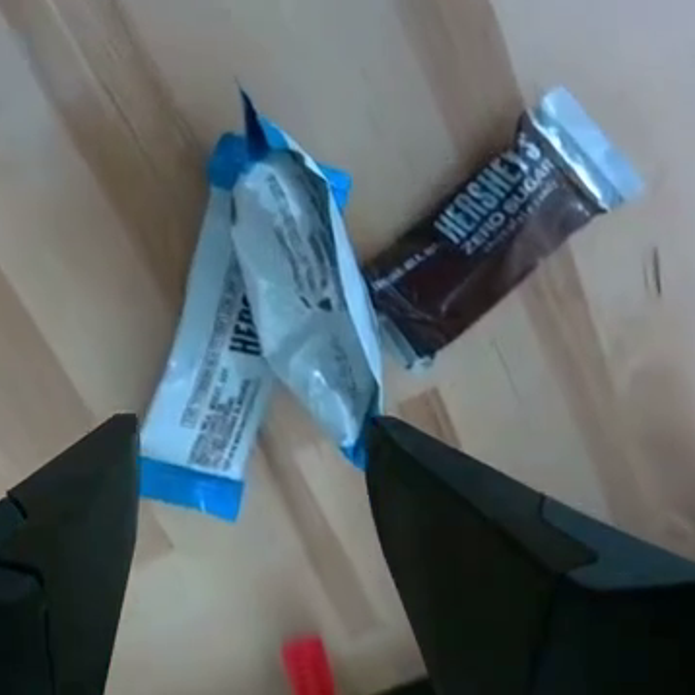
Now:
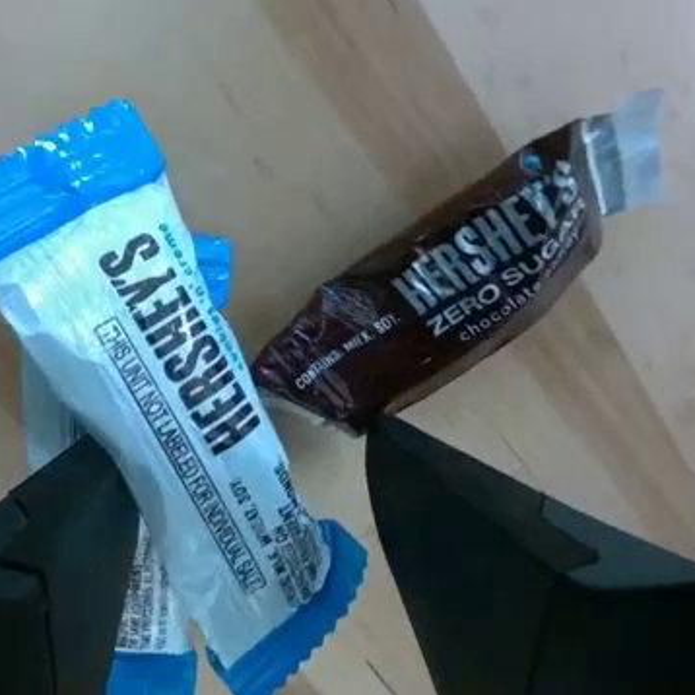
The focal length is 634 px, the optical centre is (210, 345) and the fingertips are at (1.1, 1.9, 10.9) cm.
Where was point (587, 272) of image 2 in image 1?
[572, 240]
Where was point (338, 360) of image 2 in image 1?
[404, 276]
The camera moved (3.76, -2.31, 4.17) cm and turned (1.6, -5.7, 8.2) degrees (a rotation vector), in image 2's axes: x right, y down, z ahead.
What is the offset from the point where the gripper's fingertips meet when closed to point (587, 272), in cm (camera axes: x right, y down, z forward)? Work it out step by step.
Match in image 1: (572, 240)
Lens distortion: small
Without the rotation = (572, 240) rotated by (-1.6, 5.7, -8.2) degrees = (639, 194)
Parallax in y = 194 - 272 = -78 px
Pixels from centre = 194 - 345 = -151 px
Depth = (focal length × move down - pixels from centre × move ahead) / parallax = (634 × (-2.31) - (-151) × 4.17) / (-78) = (-1464.54 - (-629.67)) / (-78) = -834.87 / (-78) = 10.7 cm
Right of the camera = (x - centre x) × depth / focal length = (587 - 210) × 10.7 / 634 = 6.4 cm
Down from the camera = (y - centre y) × depth / focal length = (272 - 345) × 10.7 / 634 = -1.2 cm
From the fingertips = (right, down, depth) - fingertips = (6.4, -1.2, 10.7) - (1.1, 1.9, 10.9) = (5.3, -3.1, -0.2) cm
Between the fingers? no
